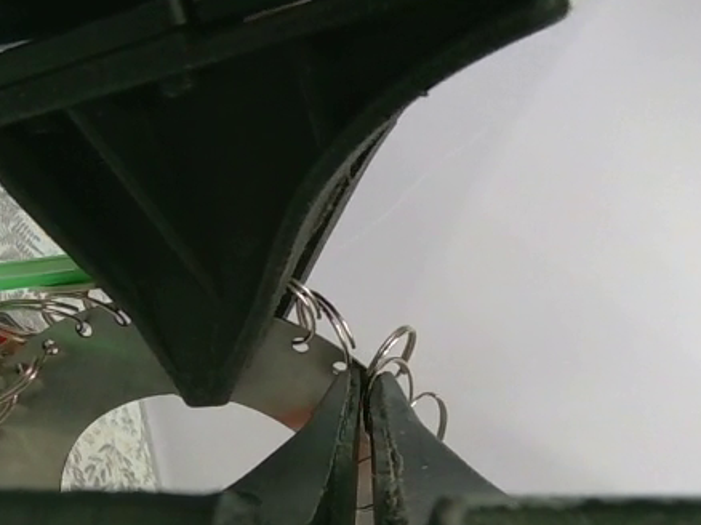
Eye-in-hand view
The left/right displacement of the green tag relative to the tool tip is 7 centimetres left.
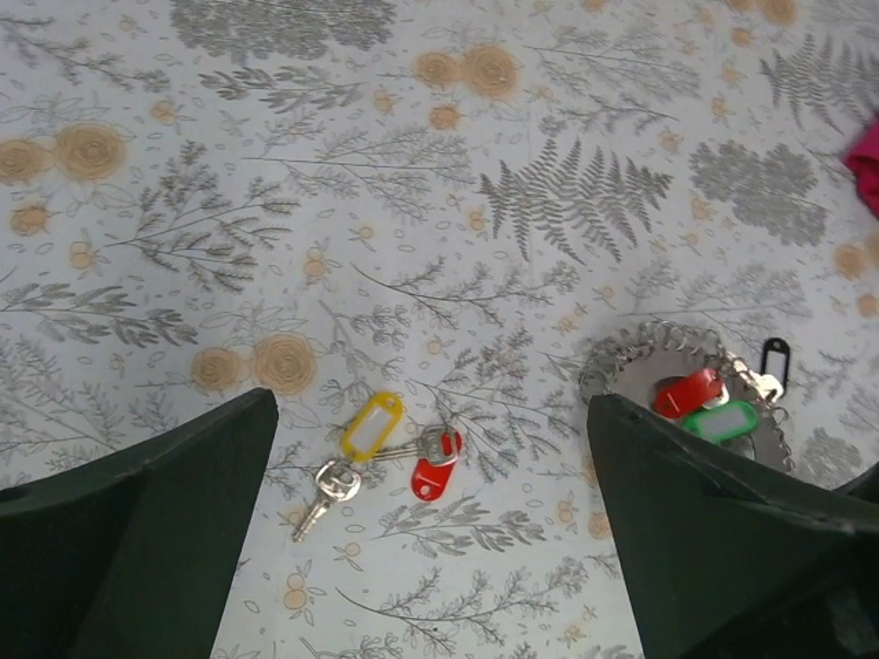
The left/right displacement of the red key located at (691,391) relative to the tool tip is 18 centimetres right.
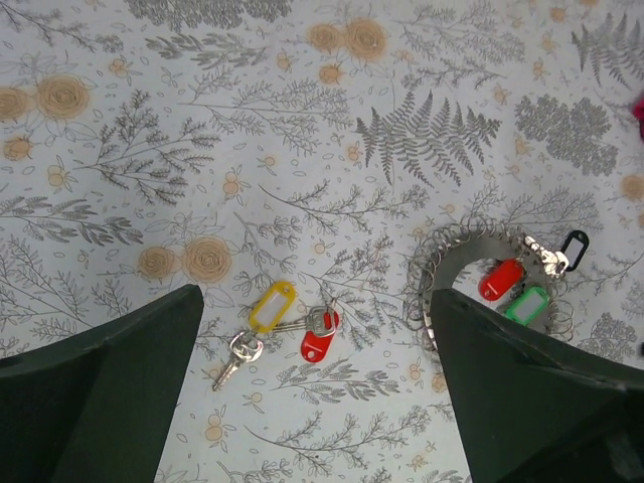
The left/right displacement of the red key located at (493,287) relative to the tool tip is 16 centimetres right.
